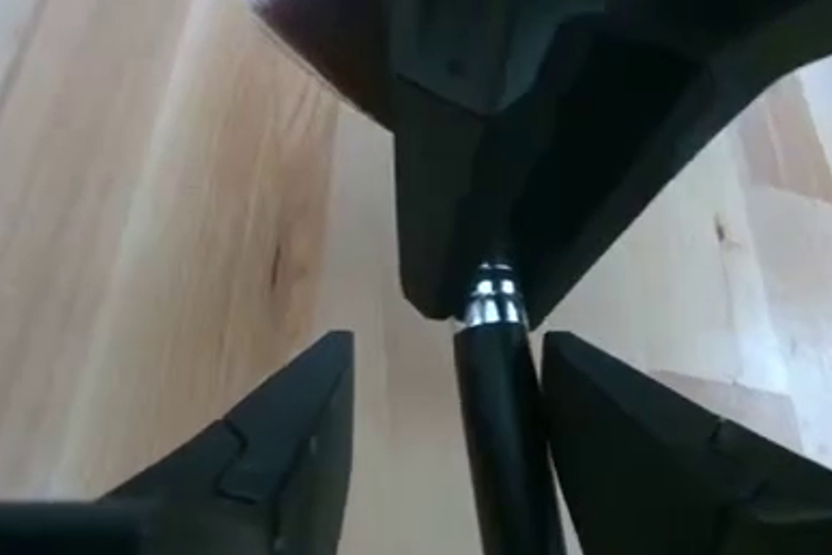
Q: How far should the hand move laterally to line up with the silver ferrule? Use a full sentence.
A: The horizontal offset in the image from the tool tip to the silver ferrule is 6 millimeters right.
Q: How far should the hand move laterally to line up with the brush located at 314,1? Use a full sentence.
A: The horizontal offset in the image from the tool tip to the brush located at 314,1 is 22 millimeters left.
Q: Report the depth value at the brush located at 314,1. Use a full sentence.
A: Relative to the camera, the brush located at 314,1 sits at a depth of 110 millimeters.
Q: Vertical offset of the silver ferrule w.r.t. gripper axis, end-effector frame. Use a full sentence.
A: In the gripper's frame, the silver ferrule sits relative to its pointing line, up or down, at 10 millimeters up.
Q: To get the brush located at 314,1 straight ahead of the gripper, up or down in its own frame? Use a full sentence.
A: In the gripper frame, pointing straight at the brush located at 314,1 requires the gripper to move up.
